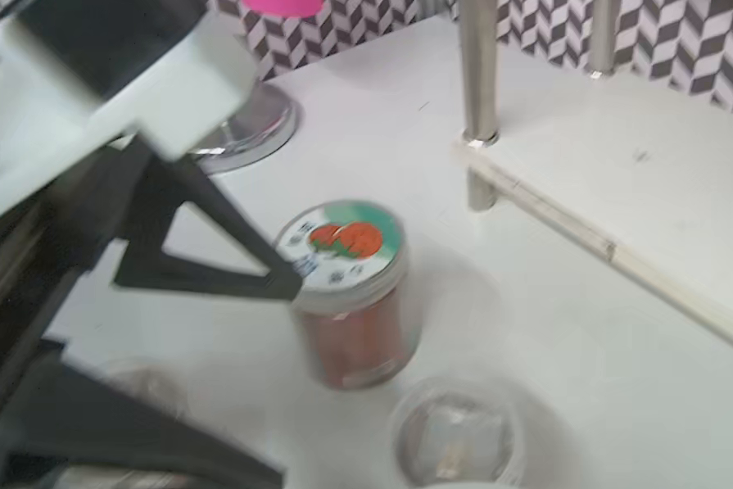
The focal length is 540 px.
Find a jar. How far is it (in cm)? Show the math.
Location: (344, 242)
Opposite edges: (292, 308), (405, 280)
Size in pixels = √((405 − 292)² + (308 − 280)²) = 116 px
True size ≈ 6.7 cm
Distance = focal length × true size ÷ size in pixels = 540 × 6.7 ÷ 116 = 31.2 cm
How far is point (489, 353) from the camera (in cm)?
36.7
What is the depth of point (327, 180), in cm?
51.7
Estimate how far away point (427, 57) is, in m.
0.70
